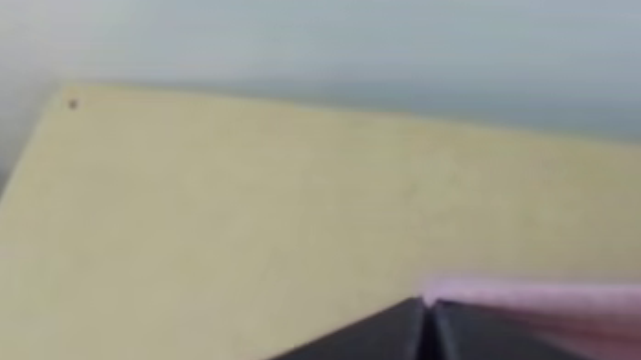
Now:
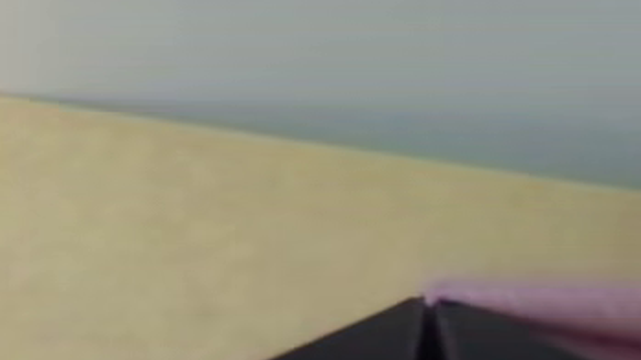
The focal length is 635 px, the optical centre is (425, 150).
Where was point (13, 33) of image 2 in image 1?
[99, 46]
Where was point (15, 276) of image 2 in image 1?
[121, 169]
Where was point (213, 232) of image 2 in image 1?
[218, 142]
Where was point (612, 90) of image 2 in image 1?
[406, 70]
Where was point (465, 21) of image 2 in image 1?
[332, 41]
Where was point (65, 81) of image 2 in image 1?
[128, 71]
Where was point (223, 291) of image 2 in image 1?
[225, 167]
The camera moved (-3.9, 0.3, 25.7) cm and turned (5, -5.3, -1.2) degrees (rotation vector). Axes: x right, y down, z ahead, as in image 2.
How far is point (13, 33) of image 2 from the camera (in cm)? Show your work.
Match in image 1: (99, 46)
Lens distortion: too large to triangulate
Estimated depth ≈ 23.2 cm
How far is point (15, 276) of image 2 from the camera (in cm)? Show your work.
Match in image 1: (121, 169)
Lens distortion: too large to triangulate
Estimated depth ≈ 18.7 cm
